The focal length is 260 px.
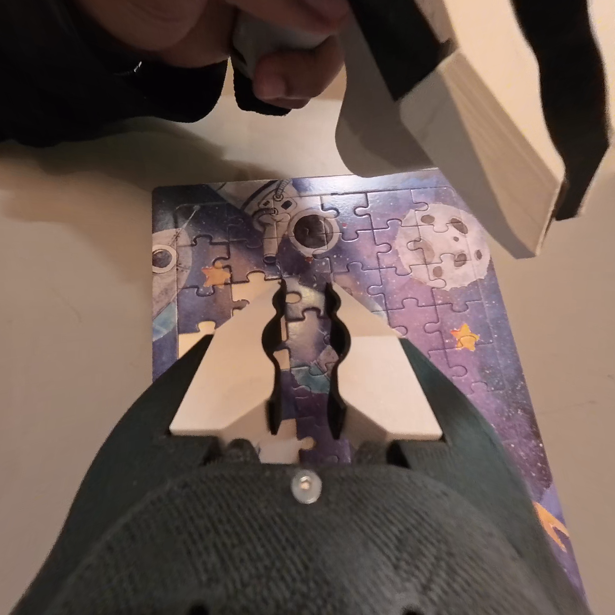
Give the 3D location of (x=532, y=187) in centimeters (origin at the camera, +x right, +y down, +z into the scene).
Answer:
(5.6, -3.0, 6.4)

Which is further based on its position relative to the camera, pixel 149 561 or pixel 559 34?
pixel 559 34

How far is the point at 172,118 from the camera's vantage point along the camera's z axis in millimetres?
151

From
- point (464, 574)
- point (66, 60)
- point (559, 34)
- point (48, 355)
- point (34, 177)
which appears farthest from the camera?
point (34, 177)

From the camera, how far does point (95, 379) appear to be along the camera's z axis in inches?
5.57

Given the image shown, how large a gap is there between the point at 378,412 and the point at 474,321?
0.13 metres

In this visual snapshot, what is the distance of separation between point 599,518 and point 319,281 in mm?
202

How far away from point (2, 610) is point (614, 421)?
0.33m

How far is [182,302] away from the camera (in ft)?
0.50

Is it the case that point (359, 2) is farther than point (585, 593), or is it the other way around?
point (585, 593)

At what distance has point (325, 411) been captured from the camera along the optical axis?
0.472 feet

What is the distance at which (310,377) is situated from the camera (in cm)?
14.8

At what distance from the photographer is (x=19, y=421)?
0.14 metres

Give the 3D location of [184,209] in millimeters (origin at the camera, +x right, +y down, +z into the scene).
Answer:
(-79, -63, 165)

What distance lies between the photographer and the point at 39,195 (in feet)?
0.53

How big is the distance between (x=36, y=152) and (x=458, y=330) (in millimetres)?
293

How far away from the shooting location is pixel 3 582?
12.1cm

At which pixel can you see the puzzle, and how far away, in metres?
(432,299), 0.162 metres
